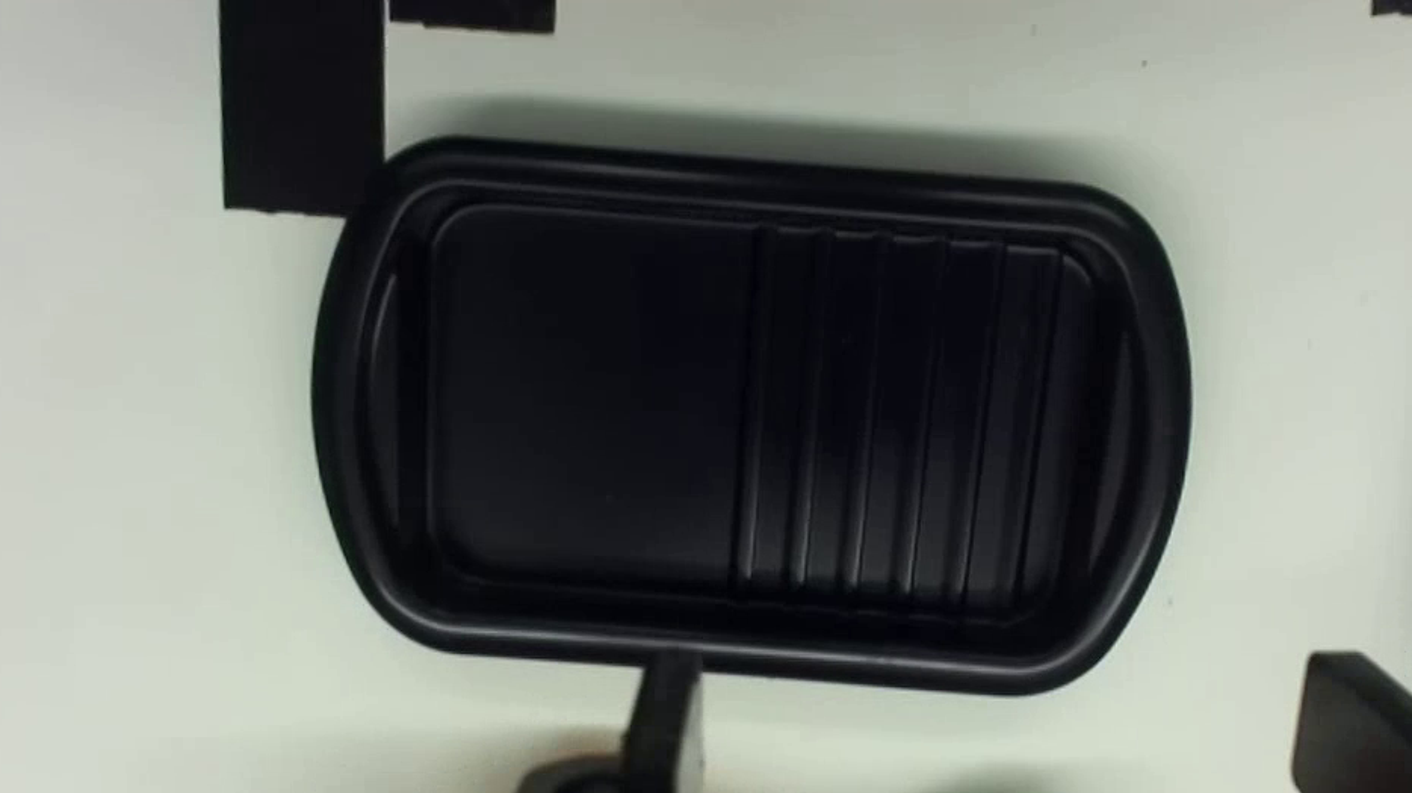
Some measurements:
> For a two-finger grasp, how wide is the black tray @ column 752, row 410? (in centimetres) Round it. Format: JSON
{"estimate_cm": 15}
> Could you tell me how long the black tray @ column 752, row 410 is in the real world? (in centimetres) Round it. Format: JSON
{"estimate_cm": 26}
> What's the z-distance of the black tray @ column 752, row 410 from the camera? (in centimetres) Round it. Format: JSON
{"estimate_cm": 35}
